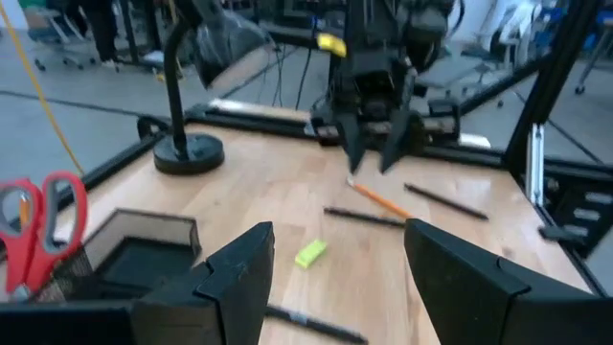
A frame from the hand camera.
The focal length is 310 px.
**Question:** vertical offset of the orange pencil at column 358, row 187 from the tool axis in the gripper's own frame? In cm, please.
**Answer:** down by 15.1 cm

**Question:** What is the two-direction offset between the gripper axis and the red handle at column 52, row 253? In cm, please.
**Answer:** left by 22.8 cm, down by 9.5 cm

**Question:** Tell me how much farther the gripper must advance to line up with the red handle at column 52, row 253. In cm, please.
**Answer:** 12.4 cm

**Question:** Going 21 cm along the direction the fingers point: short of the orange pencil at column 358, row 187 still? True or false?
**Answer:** true

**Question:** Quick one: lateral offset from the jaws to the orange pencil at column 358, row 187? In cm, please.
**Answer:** right by 7.6 cm

